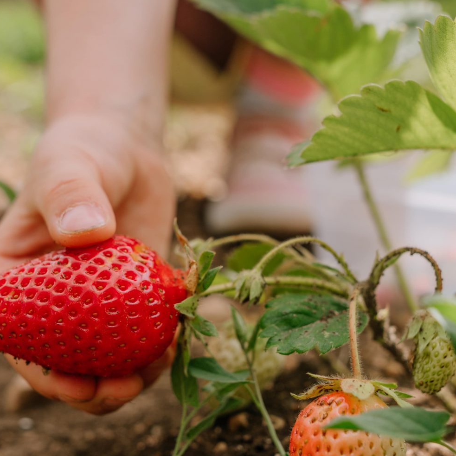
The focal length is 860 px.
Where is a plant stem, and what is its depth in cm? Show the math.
Pixel: (384, 235)
Opposite edges: (356, 160), (414, 311)
Size in pixels = sqrt((414 - 356)**2 + (311 - 160)**2) = 162 px
Physical size ~ 4.7 cm
Depth = focal length * physical size / size in pixels = 860 * 4.7 / 162 = 25.0 cm
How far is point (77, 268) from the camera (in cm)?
20.1
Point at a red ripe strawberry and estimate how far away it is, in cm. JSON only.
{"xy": [83, 309], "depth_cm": 19.5}
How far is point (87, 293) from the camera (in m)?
0.195
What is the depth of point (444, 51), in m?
0.181
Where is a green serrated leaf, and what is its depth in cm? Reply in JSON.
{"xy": [297, 20], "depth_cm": 22.3}
